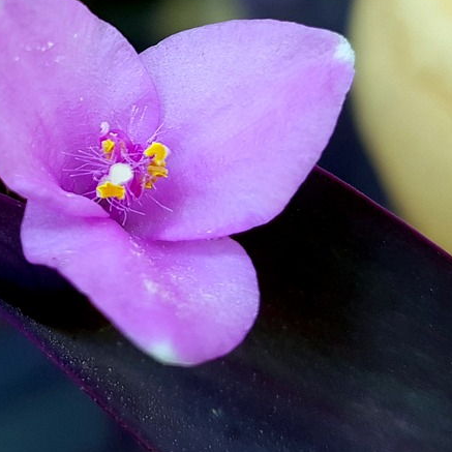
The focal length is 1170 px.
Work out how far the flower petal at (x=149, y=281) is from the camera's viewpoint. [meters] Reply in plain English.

Roughly 0.071 m from the viewpoint.

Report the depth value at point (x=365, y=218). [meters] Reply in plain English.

About 0.082 m from the camera.

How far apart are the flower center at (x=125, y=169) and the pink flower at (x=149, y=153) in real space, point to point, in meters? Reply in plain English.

roughly 0.003 m

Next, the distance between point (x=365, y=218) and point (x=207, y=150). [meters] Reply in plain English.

They're about 0.013 m apart.

